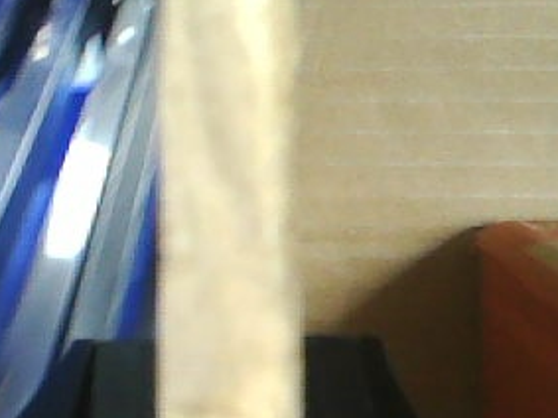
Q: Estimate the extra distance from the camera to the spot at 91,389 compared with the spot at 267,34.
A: 22 mm.
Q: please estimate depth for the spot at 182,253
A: 86 mm.
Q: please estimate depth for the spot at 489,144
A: 285 mm.
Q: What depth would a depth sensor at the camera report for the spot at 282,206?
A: 88 mm.
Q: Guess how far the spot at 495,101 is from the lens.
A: 281 mm.
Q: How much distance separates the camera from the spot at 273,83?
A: 87 mm.
